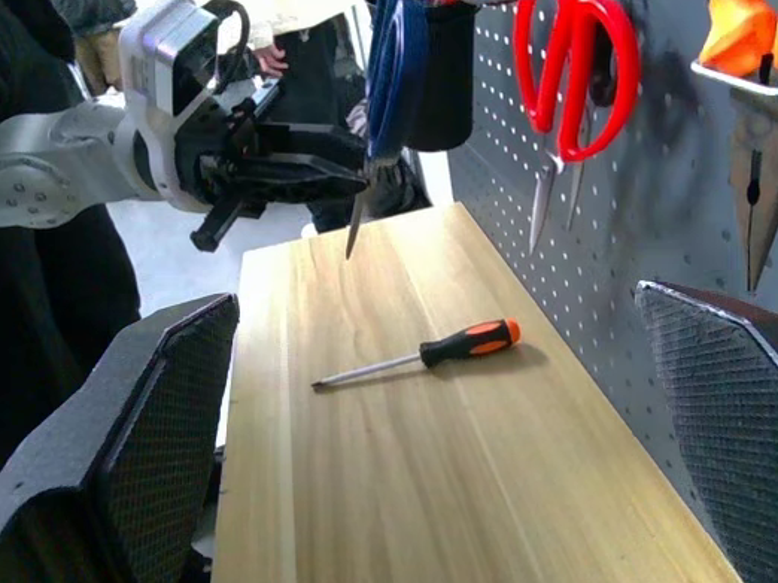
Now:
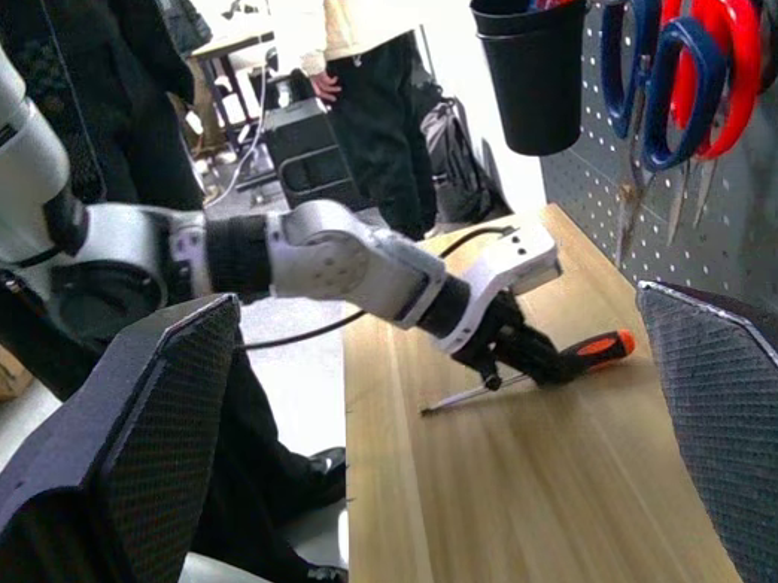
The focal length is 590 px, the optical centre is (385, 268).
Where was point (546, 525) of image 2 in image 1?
[410, 514]
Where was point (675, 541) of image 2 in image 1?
[528, 528]
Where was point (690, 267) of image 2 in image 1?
[567, 268]
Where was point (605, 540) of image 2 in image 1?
[464, 528]
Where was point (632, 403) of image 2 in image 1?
[505, 392]
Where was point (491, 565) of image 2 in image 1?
[353, 553]
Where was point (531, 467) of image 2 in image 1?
[403, 457]
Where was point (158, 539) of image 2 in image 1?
on the gripper
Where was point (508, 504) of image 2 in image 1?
[378, 493]
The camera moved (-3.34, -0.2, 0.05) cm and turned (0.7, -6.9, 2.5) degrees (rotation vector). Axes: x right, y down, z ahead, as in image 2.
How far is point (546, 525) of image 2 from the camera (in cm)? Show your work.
Same point in image 1: (410, 514)
Lens distortion: small
Without the rotation = (410, 514) rotated by (-0.7, 6.9, -2.5) degrees = (493, 523)
Disparity in x = 493 - 546 = -53 px
Pixels from centre = 493 - 385 = 108 px
Depth = (focal length * move right - pixels from centre * move ahead) / disparity = (590 * (-3.34) - 108 * 0.05) / (-53) = (-1970.6 - 5.4) / (-53) = -1976 / (-53) = 37.3 cm
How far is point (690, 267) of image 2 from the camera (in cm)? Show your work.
Same point in image 1: (567, 268)
Lens distortion: small
Without the rotation = (567, 268) rotated by (-0.7, 6.9, -2.5) degrees = (648, 265)
Disparity in x = 648 - 690 = -42 px
Pixels from centre = 648 - 385 = 263 px
Depth = (focal length * move right - pixels from centre * move ahead) / disparity = (590 * (-3.34) - 263 * 0.05) / (-42) = (-1970.6 - 13.15) / (-42) = -1983.75 / (-42) = 47.2 cm
